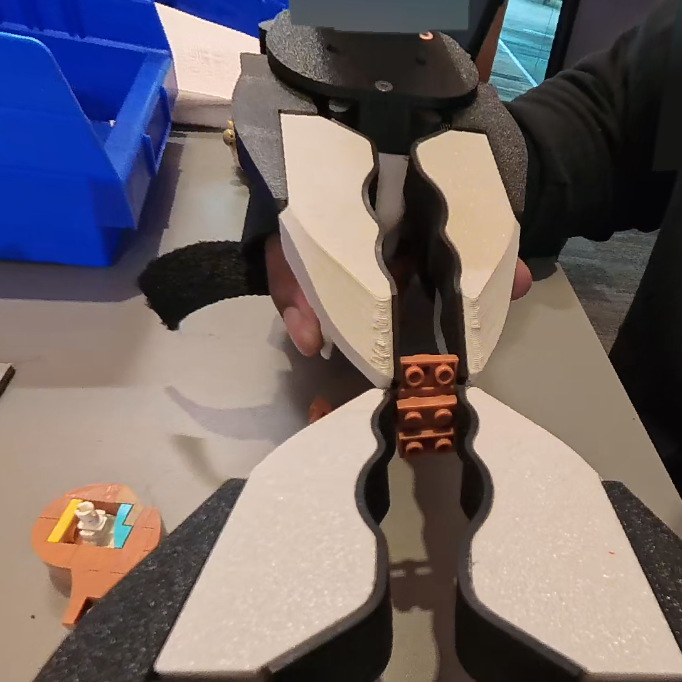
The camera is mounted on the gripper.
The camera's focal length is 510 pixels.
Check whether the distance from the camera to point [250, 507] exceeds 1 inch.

yes

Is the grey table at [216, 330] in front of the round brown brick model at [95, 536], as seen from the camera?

no

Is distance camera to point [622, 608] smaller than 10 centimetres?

yes

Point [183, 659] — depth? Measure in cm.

about 6.1 centimetres

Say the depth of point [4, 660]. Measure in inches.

about 5.9 inches

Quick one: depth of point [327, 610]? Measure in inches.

about 2.6 inches

